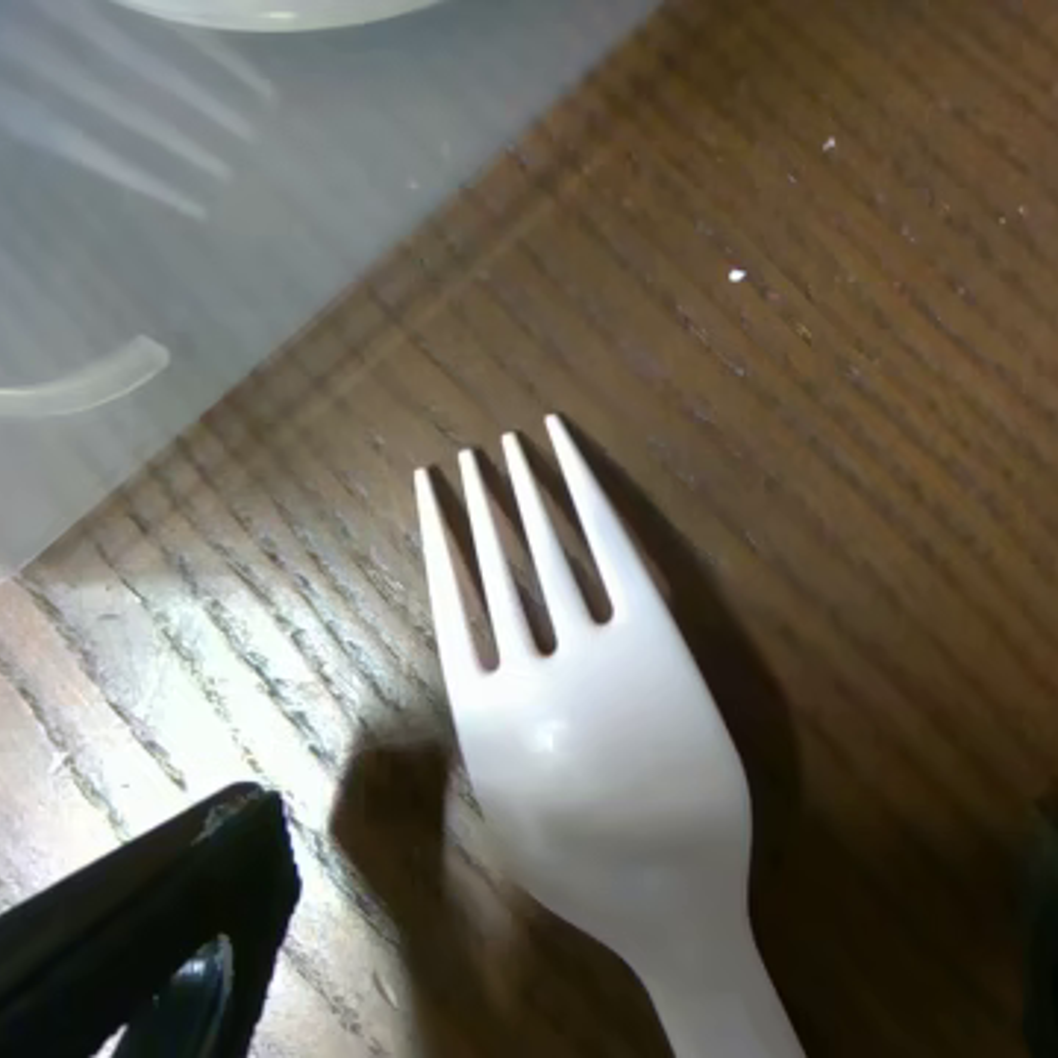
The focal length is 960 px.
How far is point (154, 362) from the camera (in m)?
0.11
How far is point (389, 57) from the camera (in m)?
0.11
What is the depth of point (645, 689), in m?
0.10
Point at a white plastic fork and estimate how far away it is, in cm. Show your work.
Location: (603, 768)
Endpoints: (482, 815), (719, 717)
Span in pixels = sqrt((719 - 482)**2 + (815 - 717)**2) = 256 px
Physical span ~ 2.7 cm
Depth = focal length * physical span / span in pixels = 960 * 2.7 / 256 = 10.1 cm
